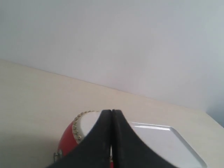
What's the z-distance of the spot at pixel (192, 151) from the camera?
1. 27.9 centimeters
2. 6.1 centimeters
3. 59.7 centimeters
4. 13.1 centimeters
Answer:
3
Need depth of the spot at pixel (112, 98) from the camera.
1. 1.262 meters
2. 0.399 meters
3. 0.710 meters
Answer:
3
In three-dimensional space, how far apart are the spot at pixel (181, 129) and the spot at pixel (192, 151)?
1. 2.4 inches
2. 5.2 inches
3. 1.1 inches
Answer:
2
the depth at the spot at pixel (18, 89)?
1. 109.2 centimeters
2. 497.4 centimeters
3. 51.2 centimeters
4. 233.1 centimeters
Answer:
3
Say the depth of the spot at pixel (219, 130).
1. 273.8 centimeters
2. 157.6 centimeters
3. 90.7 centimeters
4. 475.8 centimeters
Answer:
3
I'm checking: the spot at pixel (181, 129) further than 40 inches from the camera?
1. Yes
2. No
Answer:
2
